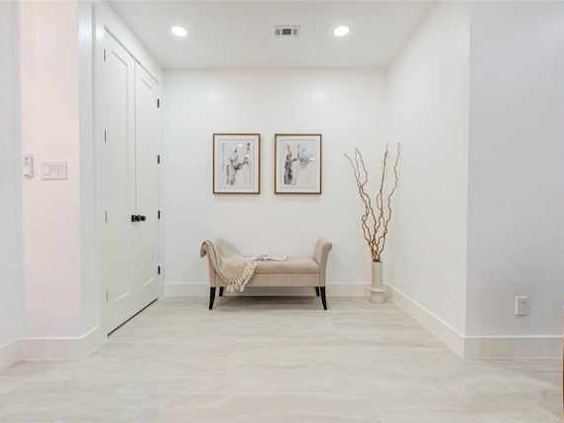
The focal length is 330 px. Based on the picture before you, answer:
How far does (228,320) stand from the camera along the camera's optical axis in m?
2.98

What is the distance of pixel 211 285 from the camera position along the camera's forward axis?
10.8ft

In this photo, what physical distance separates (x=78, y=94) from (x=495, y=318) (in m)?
3.19

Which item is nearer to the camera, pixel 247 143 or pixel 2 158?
pixel 2 158

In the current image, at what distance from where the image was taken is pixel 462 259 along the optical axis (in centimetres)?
227

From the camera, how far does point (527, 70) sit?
86.9 inches

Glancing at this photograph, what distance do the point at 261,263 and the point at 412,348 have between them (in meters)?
1.56

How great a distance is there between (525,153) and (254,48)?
100 inches

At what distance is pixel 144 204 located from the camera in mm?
3281

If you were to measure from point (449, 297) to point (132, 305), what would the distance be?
106 inches

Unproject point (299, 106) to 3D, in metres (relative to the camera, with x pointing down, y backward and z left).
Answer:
(-1.24, -3.85, -0.21)

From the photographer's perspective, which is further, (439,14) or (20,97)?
(439,14)

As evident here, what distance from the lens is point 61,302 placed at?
7.05ft

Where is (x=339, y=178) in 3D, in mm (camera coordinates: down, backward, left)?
(-385, -3852, -674)

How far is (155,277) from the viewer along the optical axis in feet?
11.7

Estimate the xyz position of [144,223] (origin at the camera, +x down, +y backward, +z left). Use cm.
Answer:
(12, -327, 139)

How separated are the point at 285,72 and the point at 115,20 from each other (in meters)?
1.83

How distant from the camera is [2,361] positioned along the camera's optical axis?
1999 mm

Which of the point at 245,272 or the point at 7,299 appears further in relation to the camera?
the point at 245,272

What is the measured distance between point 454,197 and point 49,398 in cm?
278

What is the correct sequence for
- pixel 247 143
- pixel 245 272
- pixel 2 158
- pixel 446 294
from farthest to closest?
pixel 247 143, pixel 245 272, pixel 446 294, pixel 2 158

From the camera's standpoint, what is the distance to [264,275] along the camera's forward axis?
3.27 metres

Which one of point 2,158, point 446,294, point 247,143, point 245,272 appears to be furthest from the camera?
point 247,143
